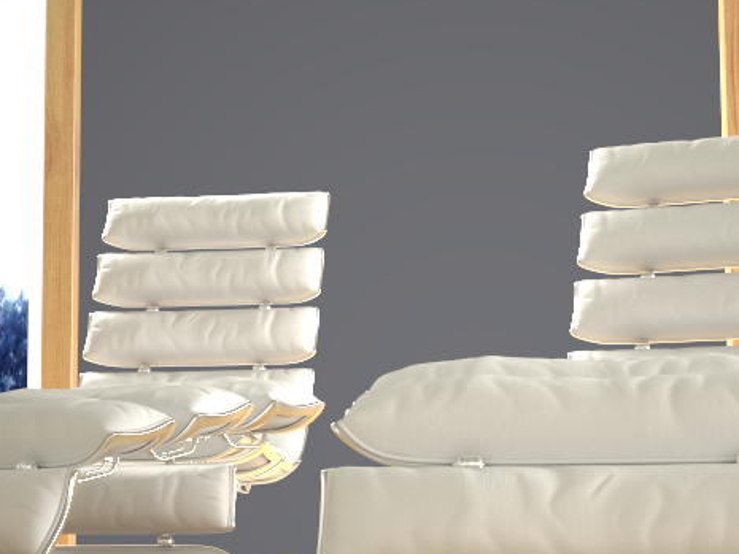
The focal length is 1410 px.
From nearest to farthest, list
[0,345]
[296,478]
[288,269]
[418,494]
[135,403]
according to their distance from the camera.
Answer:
[418,494] → [135,403] → [288,269] → [296,478] → [0,345]

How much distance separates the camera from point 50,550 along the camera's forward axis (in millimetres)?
1738

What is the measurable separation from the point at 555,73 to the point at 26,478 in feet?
8.24

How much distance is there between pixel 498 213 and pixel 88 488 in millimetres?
1633

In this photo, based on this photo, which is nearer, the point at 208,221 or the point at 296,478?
the point at 208,221

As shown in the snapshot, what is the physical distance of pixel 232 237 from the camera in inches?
138

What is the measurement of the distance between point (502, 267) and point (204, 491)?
59.1 inches

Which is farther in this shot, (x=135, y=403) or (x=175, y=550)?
(x=175, y=550)

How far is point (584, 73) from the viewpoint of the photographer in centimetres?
396

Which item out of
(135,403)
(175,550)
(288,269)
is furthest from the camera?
(288,269)

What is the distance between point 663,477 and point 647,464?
3.9 inches

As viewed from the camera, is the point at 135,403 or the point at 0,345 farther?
the point at 0,345

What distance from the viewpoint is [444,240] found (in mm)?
3903

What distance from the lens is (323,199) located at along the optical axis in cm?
351

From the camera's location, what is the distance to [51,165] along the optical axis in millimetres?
3927

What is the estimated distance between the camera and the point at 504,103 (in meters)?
3.95

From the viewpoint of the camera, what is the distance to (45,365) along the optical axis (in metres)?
3.86

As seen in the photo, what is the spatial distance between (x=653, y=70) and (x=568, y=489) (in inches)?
111

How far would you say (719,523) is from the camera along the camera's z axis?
126 cm

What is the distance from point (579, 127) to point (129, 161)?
1246 millimetres

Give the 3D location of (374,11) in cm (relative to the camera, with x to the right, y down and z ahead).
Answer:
(2, -74, 399)

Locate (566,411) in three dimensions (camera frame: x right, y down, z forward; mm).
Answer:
(201, 138, 1422)

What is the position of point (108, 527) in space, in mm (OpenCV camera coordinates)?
(-486, 471, 2663)
